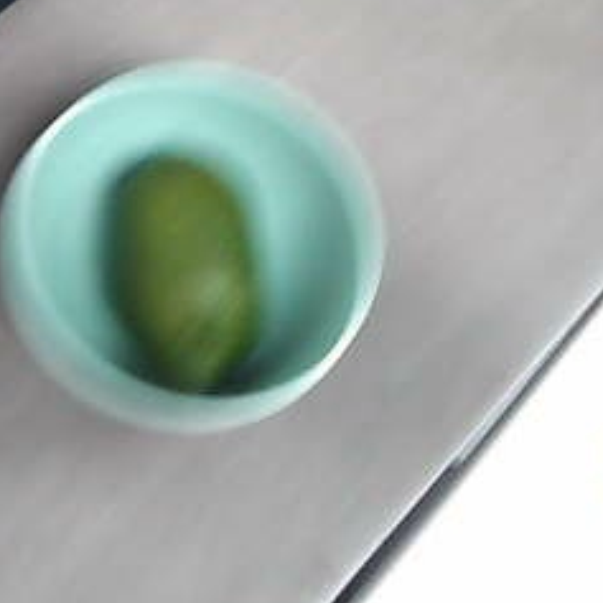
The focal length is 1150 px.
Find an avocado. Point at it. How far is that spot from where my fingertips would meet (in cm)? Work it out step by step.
Where the fingertips would meet: pixel (206, 456), depth ≈ 12.3 cm
Avocado: pixel (184, 270), depth ≈ 37.9 cm
Ahead = object depth - fingertip depth = 37.9 - 12.3 = 25.6 cm
Right of the fingertips ≈ -0.5 cm
Down from the fingertips ≈ 0.1 cm
Straight-line distance = √(ahead² + right² + down²) = √(25.6² + (-0.5)² + 0.1²) = 25.6 cm
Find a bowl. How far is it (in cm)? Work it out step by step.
Location: (44, 306)
Edge pixels: (57, 117), (320, 380)
Size in pixels = √((320 - 57)² + (380 - 117)²) = 372 px
Actual size ≈ 12.1 cm
Distance from the camera = focal length × actual size / size in pixels = 1150 × 12.1 / 372 = 37.4 cm
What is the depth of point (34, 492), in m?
0.39
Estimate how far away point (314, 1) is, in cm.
48.2
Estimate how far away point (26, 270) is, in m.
0.37
